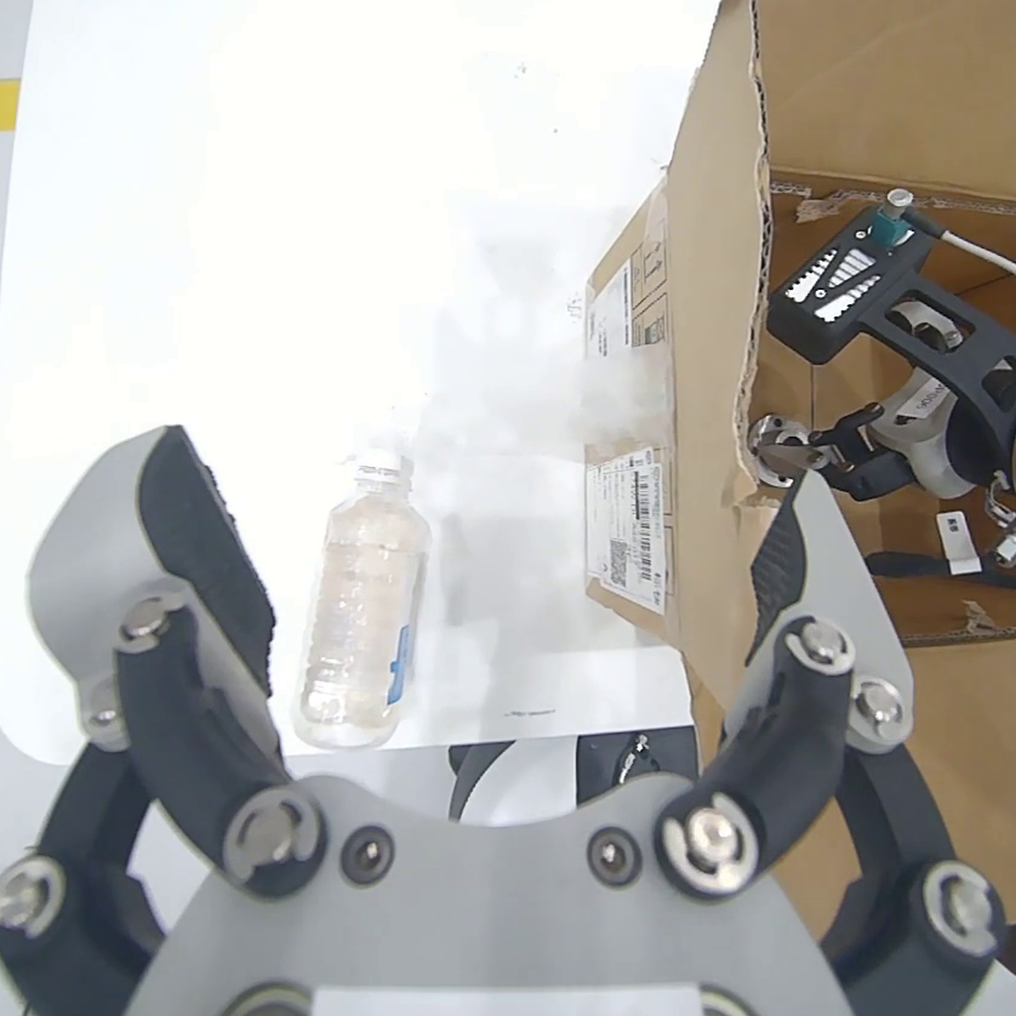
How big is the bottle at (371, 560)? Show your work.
True size ≈ 18.7 cm
Edge pixels: (343, 747), (389, 450)
Apparent size = √((389 − 343)² + (747 − 450)²) = 301 px
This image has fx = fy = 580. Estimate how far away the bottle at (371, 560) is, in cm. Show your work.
Distance from the camera = focal length × true size ÷ apparent size = 580 × 18.7 ÷ 301 = 36.0 cm
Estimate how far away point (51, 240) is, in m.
0.39
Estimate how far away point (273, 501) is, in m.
0.40
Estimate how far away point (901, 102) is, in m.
0.27
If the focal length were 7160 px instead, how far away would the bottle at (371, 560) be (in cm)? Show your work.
Distance from the camera = focal length × true size ÷ apparent size = 7160 × 18.7 ÷ 301 = 444.8 cm
